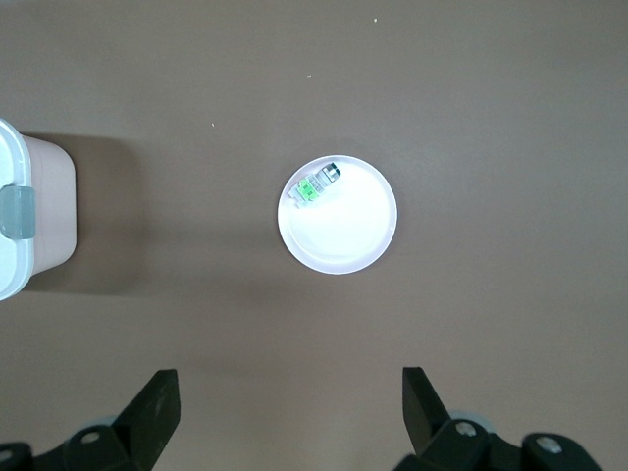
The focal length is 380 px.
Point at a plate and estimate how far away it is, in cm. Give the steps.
Pixel: (339, 235)
Edge pixels: (337, 155), (337, 274)
Apparent span = 274 - 155 = 119 px
True span ≈ 18.5 cm
Depth = focal length · true span / apparent span = 380 · 18.5 / 119 = 59.1 cm
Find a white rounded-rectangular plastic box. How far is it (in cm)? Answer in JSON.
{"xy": [35, 164], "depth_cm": 49.1}
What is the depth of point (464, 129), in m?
0.584
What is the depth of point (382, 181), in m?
0.586
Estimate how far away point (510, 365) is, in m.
0.627
